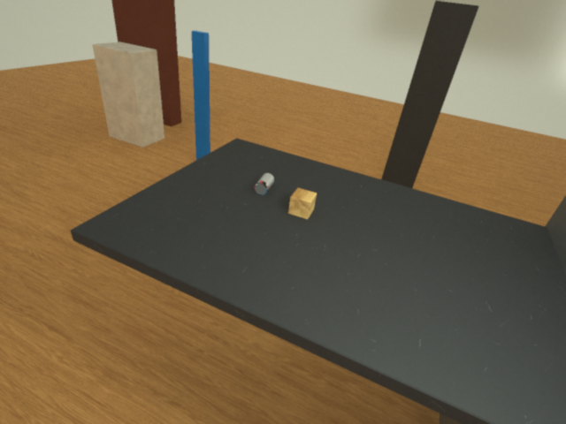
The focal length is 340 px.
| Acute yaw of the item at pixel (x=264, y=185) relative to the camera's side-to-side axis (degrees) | 74 |
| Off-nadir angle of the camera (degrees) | 57 |
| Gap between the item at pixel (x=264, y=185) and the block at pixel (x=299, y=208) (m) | 0.076 |
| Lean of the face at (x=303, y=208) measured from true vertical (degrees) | 0 |
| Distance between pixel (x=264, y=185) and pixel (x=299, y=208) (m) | 0.115 |
